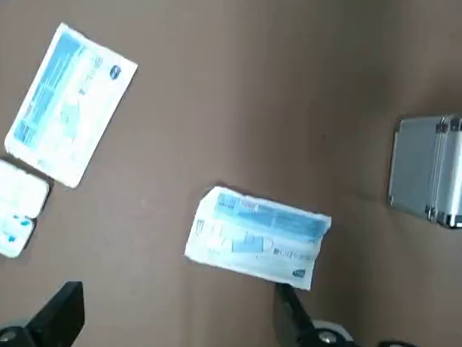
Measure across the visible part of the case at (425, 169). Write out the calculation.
True size ≈ 15.5 cm
Edge pixels: (425, 117), (425, 218)
Size in pixels = 218 - 117 = 101 px
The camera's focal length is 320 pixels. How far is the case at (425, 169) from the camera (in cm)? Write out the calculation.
Distance = focal length · true size / size in pixels = 320 · 15.5 / 101 = 49.1 cm
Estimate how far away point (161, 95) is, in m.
0.564
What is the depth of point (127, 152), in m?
0.577
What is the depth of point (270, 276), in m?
0.602
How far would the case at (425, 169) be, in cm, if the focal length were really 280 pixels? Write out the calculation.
Distance = focal length · true size / size in pixels = 280 · 15.5 / 101 = 43.0 cm
